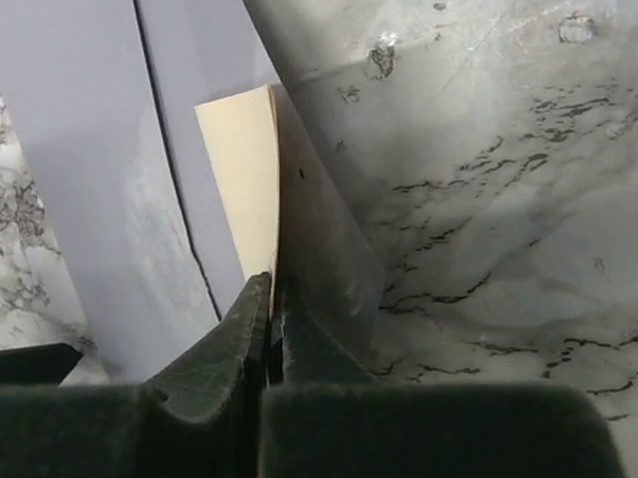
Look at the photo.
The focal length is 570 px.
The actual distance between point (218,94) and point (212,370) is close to 0.095 m.
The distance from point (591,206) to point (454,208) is 0.029 m.
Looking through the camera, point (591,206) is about 0.115 m away.
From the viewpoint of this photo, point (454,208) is 0.132 m away.
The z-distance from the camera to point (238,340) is 0.099 m.
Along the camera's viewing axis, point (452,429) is 0.033 m out.
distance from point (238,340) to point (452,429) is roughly 0.070 m
